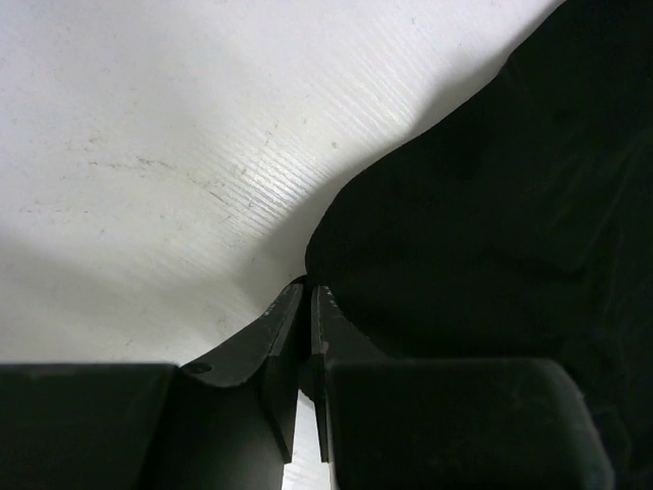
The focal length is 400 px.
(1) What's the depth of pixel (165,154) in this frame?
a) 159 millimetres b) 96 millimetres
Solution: a)
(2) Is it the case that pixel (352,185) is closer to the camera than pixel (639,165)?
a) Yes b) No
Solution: a)
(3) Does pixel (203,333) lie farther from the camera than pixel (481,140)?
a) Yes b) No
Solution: b)
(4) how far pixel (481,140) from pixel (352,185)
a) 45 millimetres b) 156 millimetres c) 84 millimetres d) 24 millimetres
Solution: c)
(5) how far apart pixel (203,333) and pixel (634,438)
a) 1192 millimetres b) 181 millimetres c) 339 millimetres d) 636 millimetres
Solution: c)
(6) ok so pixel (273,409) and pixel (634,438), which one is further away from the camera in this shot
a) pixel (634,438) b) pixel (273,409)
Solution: a)
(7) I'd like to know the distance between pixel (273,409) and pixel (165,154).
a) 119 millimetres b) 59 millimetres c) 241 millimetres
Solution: a)
